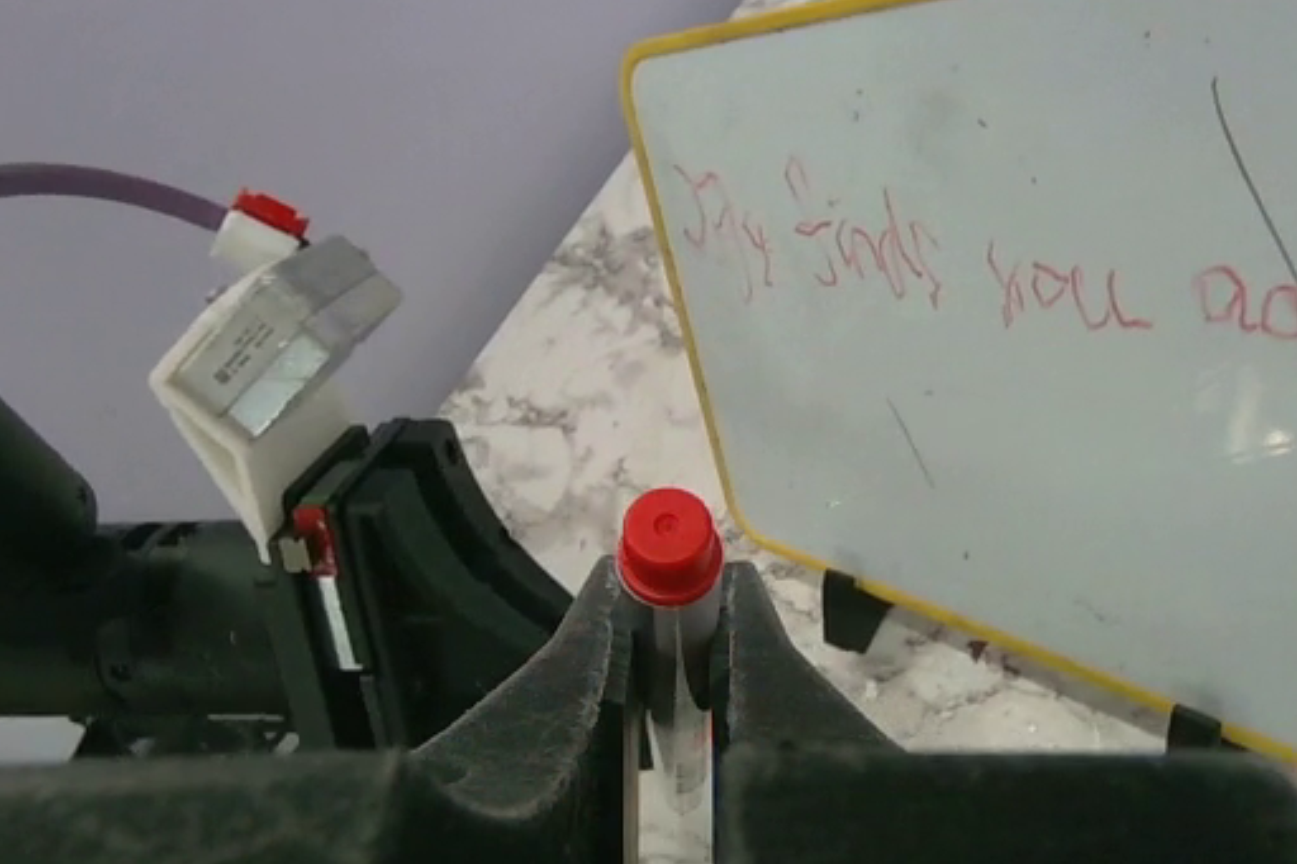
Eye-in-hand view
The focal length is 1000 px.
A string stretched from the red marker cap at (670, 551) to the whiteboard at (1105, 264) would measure 0.19 m.
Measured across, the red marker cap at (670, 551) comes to 0.01 m.
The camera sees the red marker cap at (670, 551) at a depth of 0.10 m.
